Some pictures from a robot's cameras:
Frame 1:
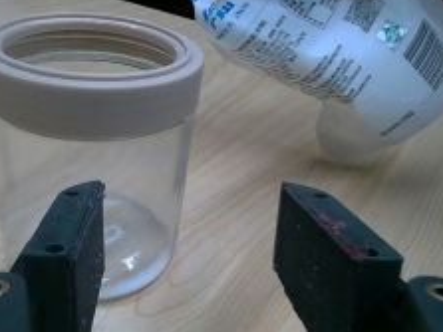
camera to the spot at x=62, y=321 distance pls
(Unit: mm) 69 mm.
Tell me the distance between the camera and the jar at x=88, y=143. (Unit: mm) 127 mm.
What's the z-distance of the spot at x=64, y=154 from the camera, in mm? 128 mm.
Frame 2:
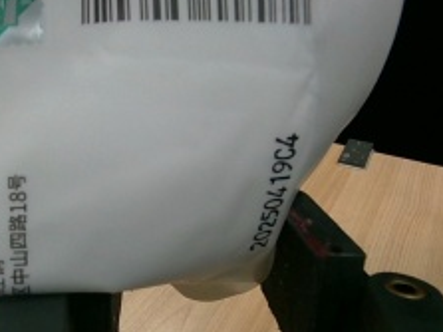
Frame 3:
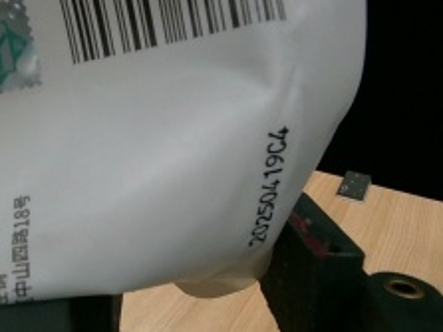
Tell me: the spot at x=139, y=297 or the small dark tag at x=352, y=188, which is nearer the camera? The spot at x=139, y=297.
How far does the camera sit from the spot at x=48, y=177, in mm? 61 mm.
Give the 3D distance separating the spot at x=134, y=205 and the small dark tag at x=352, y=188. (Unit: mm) 342 mm.
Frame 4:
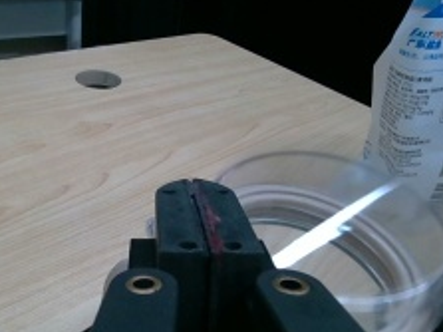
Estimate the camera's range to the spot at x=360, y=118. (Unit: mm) 502 mm.
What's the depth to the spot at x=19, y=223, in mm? 253 mm.
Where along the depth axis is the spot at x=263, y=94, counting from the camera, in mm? 506 mm.
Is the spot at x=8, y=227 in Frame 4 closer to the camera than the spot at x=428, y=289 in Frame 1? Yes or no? No.
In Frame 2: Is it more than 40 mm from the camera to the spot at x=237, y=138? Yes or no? Yes.
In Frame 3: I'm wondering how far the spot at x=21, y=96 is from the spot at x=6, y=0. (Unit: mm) 14 mm.
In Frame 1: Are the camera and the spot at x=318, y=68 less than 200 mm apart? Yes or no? No.
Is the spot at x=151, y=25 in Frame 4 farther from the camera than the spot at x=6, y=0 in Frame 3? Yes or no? Yes.
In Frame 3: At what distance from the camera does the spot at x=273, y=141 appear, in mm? 66 mm.
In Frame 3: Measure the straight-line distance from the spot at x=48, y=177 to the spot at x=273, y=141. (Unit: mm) 33 mm.
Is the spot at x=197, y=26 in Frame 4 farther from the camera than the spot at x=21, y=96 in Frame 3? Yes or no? Yes.
